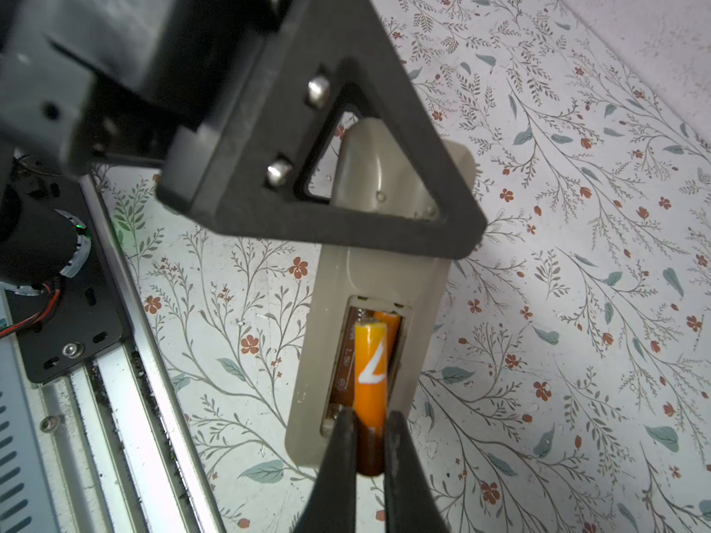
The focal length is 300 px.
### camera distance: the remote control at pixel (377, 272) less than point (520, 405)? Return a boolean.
true

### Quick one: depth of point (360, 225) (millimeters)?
89

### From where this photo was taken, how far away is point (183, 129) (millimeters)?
71

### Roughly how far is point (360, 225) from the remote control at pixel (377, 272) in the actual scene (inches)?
0.8

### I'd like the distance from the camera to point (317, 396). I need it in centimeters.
11.6

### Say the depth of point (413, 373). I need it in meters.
0.118

